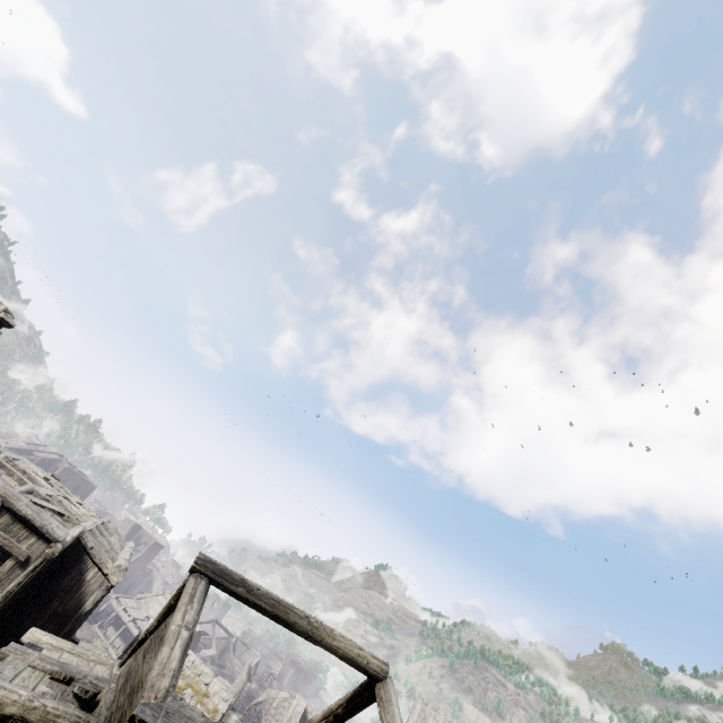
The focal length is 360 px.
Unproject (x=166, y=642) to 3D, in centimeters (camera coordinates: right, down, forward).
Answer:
(-318, 458, 590)

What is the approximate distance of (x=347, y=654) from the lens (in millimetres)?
8055

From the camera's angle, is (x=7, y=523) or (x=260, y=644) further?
(x=260, y=644)

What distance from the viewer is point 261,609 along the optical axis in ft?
25.8

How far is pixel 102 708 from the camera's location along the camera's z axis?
22.4 ft

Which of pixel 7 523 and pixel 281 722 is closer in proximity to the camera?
pixel 7 523

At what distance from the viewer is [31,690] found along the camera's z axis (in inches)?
263

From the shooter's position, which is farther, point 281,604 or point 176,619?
point 281,604

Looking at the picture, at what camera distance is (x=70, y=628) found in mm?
12625

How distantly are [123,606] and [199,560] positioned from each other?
45.3 m

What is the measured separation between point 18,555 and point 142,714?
10.00 meters

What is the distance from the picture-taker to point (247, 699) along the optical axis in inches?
1897

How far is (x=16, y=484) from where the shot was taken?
13.0 metres

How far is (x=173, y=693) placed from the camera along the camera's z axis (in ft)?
16.7

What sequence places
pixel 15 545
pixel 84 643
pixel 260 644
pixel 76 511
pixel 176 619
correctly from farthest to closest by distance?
1. pixel 260 644
2. pixel 84 643
3. pixel 76 511
4. pixel 15 545
5. pixel 176 619

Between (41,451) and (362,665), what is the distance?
62268 mm

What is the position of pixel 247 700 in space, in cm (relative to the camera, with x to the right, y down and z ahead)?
(-1563, 4675, 4978)

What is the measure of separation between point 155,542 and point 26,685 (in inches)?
2567

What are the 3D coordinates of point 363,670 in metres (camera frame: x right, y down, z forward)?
(0.04, 6.90, 8.08)

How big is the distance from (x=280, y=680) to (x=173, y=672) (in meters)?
80.9

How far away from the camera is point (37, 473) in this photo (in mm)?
16750

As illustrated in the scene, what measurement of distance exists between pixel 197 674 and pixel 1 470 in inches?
565

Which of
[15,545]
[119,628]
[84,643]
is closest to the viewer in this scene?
[15,545]
